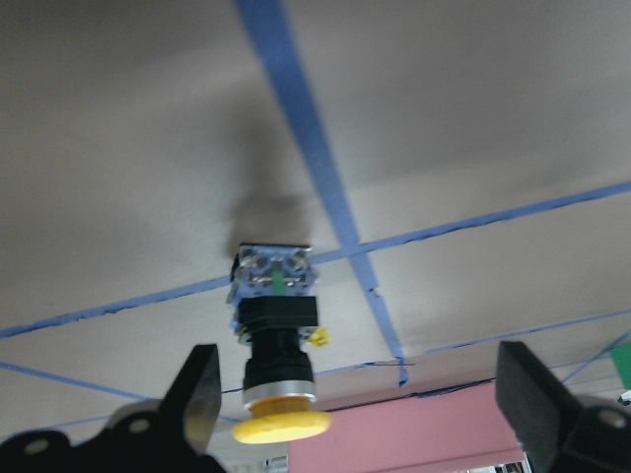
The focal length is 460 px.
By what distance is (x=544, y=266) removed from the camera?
0.857ft

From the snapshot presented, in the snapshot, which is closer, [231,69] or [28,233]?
[231,69]

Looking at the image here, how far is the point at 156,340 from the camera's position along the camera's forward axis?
0.260m

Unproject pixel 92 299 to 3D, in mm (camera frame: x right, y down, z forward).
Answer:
(-108, 30, 216)

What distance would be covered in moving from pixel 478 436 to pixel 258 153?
1.758 feet

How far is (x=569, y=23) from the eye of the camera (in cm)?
13.7

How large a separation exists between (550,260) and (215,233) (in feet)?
0.608

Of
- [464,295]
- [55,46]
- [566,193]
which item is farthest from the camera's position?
[464,295]

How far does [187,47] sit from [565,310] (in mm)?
312

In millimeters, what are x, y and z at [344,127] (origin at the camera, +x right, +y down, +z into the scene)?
(8, -37, 156)

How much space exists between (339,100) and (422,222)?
80mm

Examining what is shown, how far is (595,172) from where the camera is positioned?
7.75 inches

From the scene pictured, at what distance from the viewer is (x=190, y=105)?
0.140 meters

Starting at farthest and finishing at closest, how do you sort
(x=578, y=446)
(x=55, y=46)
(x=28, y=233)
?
(x=28, y=233)
(x=55, y=46)
(x=578, y=446)

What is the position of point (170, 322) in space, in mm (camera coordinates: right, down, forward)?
(-81, 47, 246)

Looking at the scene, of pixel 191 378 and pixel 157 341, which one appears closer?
pixel 191 378

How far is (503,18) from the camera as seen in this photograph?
0.433 feet

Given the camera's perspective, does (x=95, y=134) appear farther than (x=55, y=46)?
Yes

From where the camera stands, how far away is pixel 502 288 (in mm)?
275

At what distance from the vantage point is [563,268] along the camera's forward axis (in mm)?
266

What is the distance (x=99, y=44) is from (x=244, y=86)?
0.131ft

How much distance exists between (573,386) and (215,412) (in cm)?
56.5

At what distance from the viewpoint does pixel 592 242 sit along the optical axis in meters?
0.247
